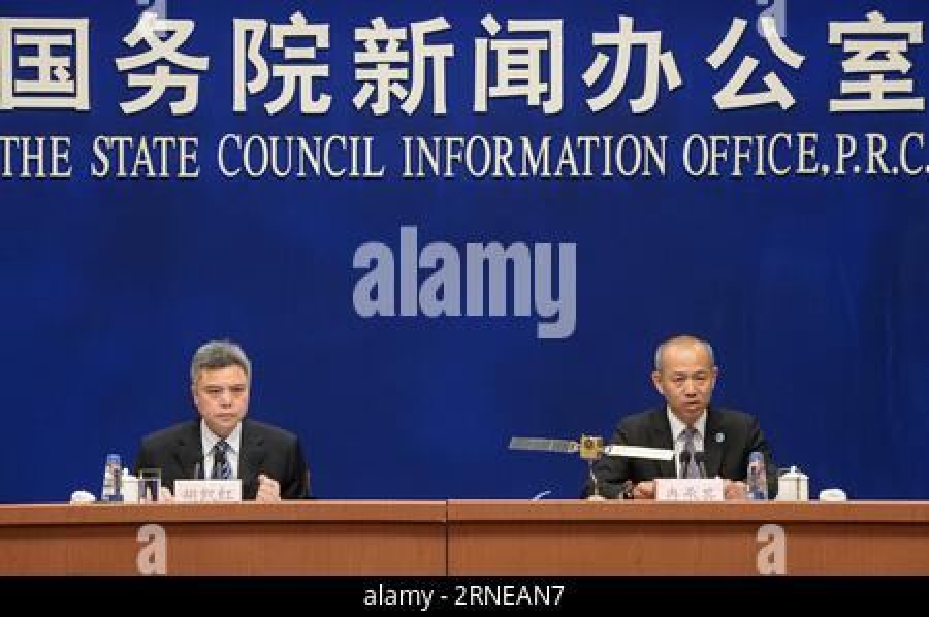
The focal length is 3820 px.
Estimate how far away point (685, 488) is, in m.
8.06
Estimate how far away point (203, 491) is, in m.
8.16
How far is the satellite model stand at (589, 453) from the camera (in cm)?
916.4
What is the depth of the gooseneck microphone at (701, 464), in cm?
939.1
